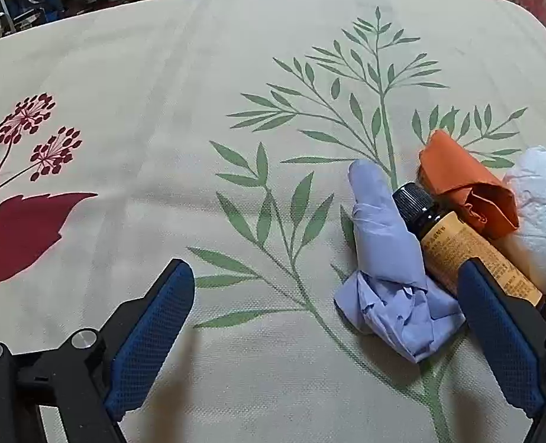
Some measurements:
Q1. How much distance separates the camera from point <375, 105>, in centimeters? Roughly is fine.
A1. Approximately 18 centimeters.

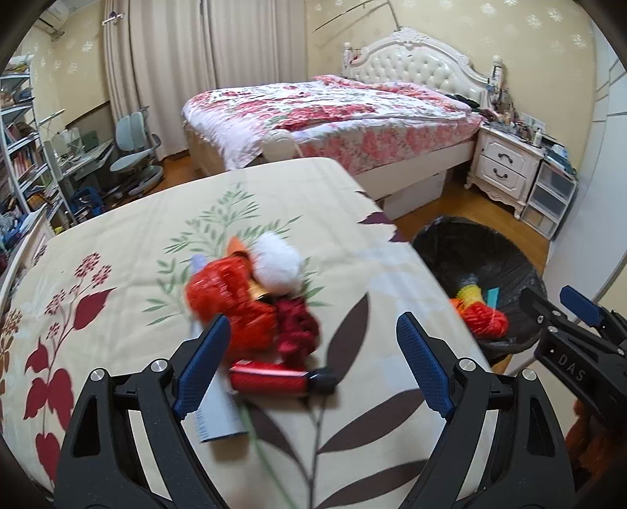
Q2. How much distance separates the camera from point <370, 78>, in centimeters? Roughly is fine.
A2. Approximately 213 centimeters.

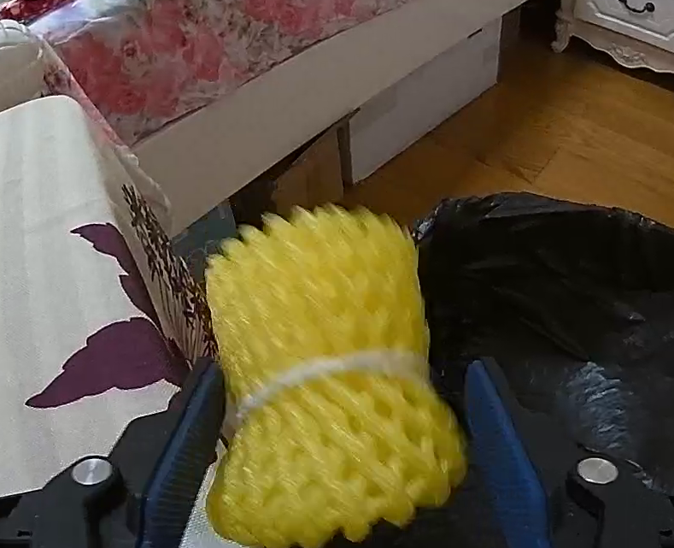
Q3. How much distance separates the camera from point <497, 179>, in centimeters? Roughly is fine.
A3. Approximately 115 centimeters.

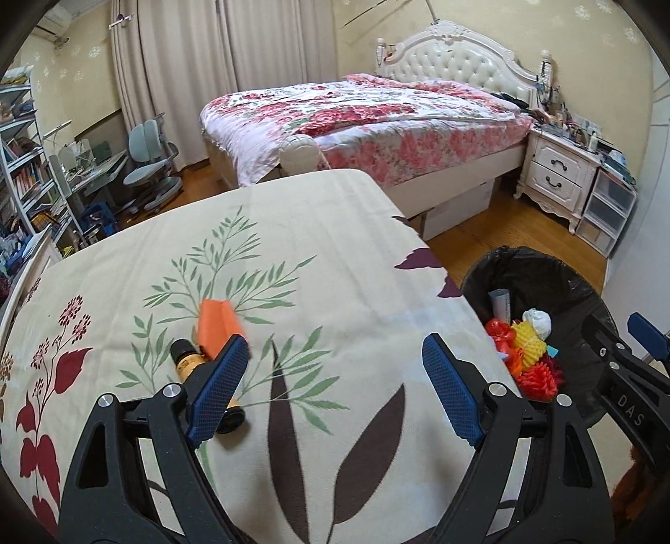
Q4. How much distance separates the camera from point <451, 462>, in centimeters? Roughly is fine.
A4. Approximately 10 centimeters.

